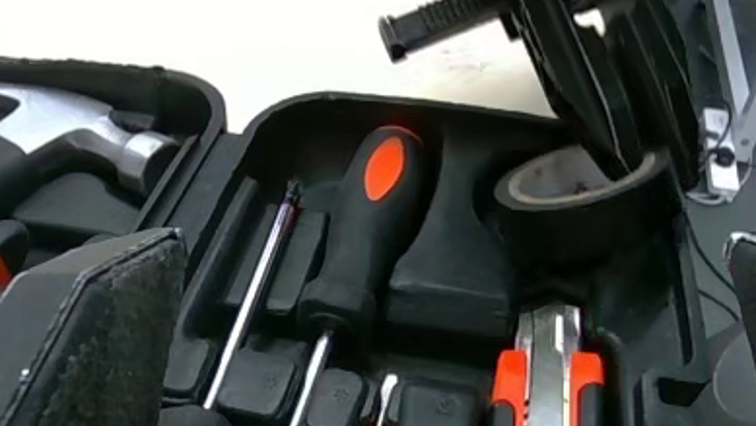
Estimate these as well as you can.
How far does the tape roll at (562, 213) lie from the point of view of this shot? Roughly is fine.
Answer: 0.21 m
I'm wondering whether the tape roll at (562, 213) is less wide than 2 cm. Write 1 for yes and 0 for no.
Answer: 0
